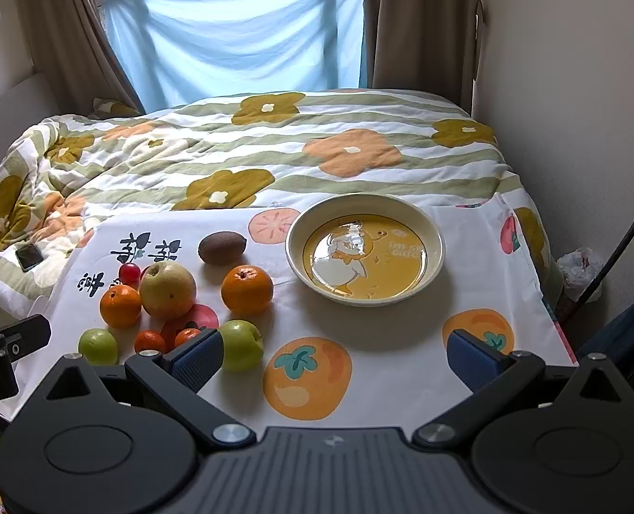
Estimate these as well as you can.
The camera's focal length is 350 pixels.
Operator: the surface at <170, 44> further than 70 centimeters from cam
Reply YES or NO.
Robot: YES
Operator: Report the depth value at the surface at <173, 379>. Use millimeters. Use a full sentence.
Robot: From where the picture was taken, the surface at <173, 379> is about 78 millimeters away.
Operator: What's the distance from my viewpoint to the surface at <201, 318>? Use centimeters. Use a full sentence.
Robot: From the lens, the surface at <201, 318> is about 41.1 centimeters away.
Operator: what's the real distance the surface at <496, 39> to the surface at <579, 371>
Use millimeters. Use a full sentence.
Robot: The vector from the surface at <496, 39> to the surface at <579, 371> has a length of 1492 millimeters.
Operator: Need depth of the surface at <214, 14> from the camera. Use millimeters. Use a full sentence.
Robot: The surface at <214, 14> has a depth from the camera of 1331 millimeters.
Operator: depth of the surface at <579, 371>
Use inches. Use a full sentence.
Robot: The z-distance from the camera to the surface at <579, 371> is 2.6 inches.
